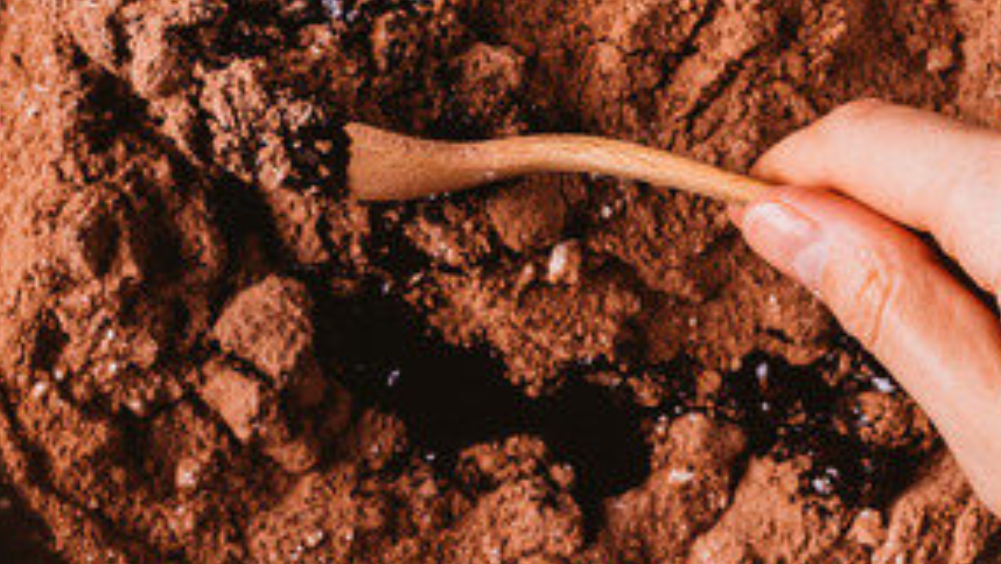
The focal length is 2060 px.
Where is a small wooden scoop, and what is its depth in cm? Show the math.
Pixel: (519, 159)
Endpoints: (344, 162), (768, 183)
Size in the image = √((768 − 344)² + (183 − 162)²) = 425 px
True size ≈ 7.1 cm
Distance from the camera = focal length × true size / size in the image = 2060 × 7.1 / 425 = 34.4 cm
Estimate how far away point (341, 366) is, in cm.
36.6
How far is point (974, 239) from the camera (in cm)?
31.5
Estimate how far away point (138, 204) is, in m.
0.349
